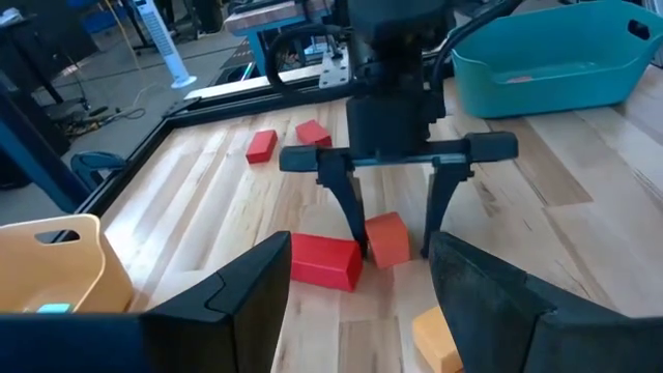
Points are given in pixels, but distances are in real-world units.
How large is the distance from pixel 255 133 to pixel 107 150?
2894 mm

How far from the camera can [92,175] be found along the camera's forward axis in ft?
1.66

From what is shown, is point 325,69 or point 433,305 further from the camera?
point 325,69

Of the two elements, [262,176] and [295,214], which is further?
[262,176]

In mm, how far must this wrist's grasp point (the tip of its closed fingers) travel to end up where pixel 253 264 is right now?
42

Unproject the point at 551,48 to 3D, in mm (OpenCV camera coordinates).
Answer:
(298, -193, 454)

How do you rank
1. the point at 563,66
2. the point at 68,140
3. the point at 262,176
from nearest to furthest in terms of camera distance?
the point at 262,176, the point at 563,66, the point at 68,140

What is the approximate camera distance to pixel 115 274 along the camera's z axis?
0.939 feet

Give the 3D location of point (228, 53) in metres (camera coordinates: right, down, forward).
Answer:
(-1.361, -1.759, 4.319)

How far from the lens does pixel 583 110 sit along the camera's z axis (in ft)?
1.26

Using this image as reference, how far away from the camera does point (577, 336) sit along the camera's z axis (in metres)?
0.05

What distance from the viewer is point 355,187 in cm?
27.2

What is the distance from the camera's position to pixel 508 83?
37.1cm

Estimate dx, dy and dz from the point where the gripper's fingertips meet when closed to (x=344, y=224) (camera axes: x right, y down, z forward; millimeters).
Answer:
(0, 15, 219)

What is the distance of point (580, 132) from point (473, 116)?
11.4cm

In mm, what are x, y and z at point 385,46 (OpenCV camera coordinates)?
(32, -87, 204)

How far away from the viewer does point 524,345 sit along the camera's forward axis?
0.205 feet

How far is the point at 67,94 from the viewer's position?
160.22 inches

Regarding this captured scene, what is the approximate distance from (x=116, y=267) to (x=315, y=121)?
29.8 cm

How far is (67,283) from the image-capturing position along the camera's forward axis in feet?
1.09

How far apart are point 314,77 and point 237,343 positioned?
59.4 cm

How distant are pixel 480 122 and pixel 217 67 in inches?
160.83

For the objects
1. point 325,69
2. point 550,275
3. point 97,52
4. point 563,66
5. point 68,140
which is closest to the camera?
point 550,275

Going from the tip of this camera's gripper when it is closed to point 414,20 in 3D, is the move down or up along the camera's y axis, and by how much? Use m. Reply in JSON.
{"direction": "up", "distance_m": 0.111}

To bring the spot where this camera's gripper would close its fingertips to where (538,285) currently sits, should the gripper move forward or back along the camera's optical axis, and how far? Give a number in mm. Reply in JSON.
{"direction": "back", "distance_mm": 40}

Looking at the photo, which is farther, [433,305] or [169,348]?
[433,305]

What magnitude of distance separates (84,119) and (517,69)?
4.03 meters
